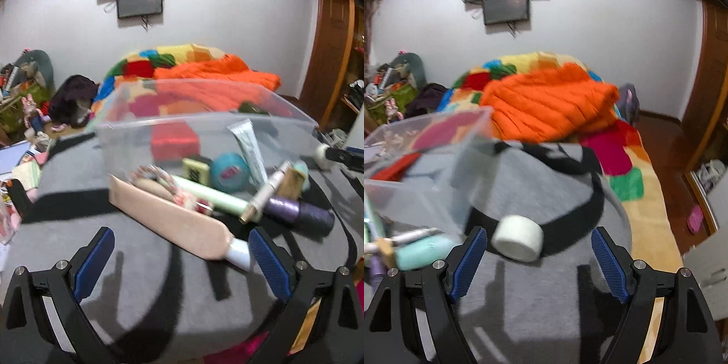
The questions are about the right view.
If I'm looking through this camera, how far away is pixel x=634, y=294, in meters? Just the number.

0.055

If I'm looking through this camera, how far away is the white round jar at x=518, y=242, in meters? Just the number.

0.122

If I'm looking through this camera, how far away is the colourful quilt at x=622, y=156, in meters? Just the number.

0.459

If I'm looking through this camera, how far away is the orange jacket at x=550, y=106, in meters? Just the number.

0.440

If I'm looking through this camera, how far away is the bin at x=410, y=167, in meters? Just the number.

0.231

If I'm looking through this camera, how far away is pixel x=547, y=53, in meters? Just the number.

0.712

